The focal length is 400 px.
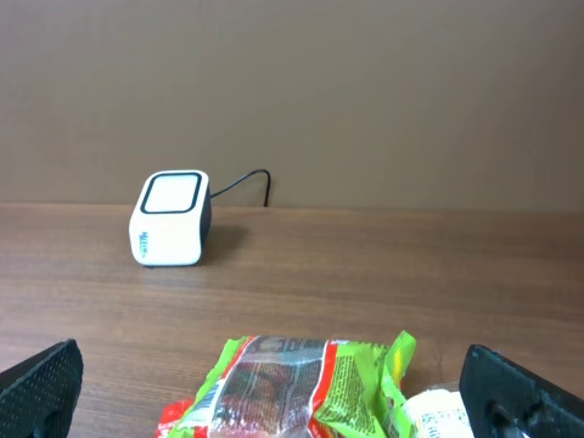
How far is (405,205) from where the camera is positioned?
0.624 m

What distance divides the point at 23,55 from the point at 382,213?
60.8cm

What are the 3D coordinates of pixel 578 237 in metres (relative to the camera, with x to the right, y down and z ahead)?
(0.375, 0.025, 0.533)

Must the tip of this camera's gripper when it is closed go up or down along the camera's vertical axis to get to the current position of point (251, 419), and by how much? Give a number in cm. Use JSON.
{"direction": "down", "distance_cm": 8.5}

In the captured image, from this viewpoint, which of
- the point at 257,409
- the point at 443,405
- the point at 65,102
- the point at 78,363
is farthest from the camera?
the point at 65,102

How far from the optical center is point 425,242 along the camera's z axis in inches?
20.93

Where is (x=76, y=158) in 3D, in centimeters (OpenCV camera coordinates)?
(-37.0, -10.3, 65.4)

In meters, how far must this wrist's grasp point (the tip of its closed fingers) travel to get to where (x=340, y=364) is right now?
0.185

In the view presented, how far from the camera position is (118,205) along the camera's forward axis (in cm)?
68.2

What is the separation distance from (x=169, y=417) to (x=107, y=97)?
1.645 ft

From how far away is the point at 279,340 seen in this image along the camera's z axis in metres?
0.310

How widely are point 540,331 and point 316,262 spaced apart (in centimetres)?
23.7

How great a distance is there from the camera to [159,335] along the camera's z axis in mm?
378

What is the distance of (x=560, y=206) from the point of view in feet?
1.963

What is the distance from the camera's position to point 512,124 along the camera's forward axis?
553 mm

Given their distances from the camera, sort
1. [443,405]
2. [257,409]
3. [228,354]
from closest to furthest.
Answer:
[443,405]
[257,409]
[228,354]

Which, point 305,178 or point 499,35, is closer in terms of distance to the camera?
point 499,35

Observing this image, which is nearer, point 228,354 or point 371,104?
point 228,354

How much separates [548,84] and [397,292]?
0.348 m

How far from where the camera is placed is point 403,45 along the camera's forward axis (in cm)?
52.3

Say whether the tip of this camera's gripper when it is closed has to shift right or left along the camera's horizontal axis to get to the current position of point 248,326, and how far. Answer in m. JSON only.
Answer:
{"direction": "left", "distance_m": 0.038}

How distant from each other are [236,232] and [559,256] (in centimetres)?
41.3

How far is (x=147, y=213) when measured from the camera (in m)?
0.486

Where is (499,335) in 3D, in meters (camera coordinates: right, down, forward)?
(0.190, 0.107, 0.372)

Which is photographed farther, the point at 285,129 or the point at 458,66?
the point at 285,129

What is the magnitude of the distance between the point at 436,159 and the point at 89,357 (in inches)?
19.99

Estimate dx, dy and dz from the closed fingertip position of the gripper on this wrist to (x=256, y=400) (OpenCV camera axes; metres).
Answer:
(-0.017, 0.079, 0.151)
